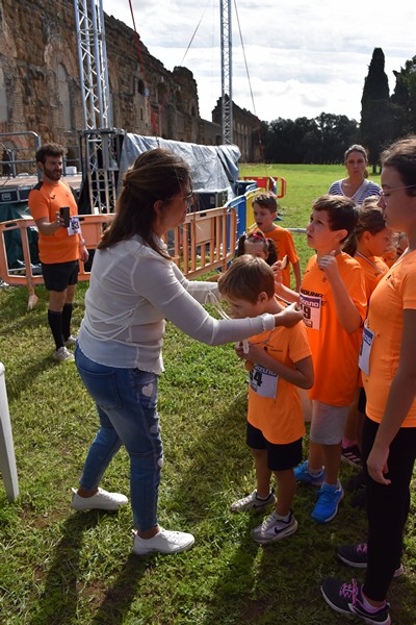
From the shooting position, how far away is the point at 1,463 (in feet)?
8.59

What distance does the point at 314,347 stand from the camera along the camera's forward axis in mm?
2443

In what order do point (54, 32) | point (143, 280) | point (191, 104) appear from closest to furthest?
point (143, 280), point (54, 32), point (191, 104)

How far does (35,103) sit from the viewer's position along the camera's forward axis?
59.4ft

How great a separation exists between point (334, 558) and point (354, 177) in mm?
3251

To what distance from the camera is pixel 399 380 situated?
4.66ft

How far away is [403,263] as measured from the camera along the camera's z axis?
147 centimetres

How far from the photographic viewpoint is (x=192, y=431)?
342 cm

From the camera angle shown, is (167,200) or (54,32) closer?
(167,200)

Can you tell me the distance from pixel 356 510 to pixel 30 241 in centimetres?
741

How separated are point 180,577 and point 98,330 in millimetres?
1240

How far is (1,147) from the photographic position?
15766 millimetres

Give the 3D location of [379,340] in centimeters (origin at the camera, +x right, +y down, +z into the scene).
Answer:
(58, 9, 161)

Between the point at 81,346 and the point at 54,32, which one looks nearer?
the point at 81,346

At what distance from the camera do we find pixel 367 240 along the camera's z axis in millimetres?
2537

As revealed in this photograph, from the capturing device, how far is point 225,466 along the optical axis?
3.01 m

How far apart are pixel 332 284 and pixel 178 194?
0.81 metres

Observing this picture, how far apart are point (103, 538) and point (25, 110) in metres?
18.4

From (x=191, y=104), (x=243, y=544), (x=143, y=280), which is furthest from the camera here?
(x=191, y=104)

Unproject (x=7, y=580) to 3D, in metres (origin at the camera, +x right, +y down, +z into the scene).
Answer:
(-0.92, 1.23, 2.19)

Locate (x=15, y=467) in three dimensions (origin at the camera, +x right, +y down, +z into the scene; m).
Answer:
(-1.09, 0.87, 2.69)

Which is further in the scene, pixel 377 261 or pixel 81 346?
pixel 377 261

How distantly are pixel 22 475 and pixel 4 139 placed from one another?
1611 cm
